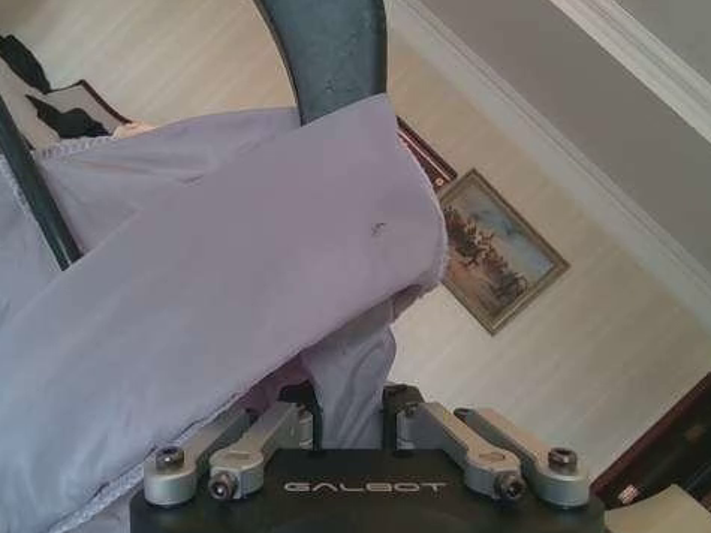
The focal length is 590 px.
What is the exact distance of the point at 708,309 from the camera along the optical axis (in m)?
3.52

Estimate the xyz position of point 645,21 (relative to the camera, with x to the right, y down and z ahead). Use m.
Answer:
(1.221, -1.035, 2.531)

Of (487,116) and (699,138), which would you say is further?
(487,116)

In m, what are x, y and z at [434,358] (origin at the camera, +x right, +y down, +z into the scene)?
(0.468, 0.551, 3.545)

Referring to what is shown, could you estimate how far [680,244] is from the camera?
11.557 feet

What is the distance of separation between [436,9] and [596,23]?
121.3cm

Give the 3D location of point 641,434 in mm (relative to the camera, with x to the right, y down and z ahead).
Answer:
(1636, 969, 3463)

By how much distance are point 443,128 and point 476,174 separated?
357 mm

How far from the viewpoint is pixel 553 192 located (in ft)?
11.85

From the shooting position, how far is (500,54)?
3428 millimetres

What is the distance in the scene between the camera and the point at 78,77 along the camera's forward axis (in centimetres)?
377.2

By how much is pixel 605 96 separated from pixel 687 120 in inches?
17.77

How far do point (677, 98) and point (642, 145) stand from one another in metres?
0.45

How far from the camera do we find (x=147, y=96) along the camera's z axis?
3751 mm

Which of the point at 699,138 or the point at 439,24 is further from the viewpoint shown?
the point at 439,24

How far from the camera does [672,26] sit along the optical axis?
2.45 m

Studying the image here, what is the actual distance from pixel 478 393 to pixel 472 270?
2.390ft

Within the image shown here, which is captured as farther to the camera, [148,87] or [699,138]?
[148,87]

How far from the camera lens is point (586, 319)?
3.54 m

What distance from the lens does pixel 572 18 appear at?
2671 mm

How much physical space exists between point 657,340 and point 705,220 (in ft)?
2.54
